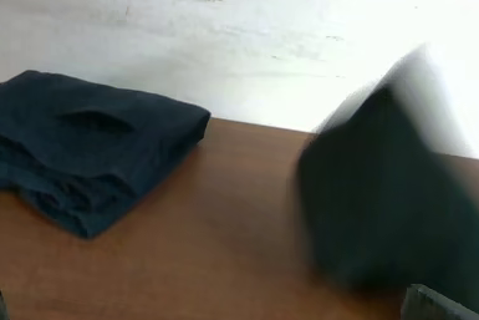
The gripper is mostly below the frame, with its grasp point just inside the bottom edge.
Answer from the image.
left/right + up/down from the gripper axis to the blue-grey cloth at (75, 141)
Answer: left 14.1 cm, down 9.4 cm
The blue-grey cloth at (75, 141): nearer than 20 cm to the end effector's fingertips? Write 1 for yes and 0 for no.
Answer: 0
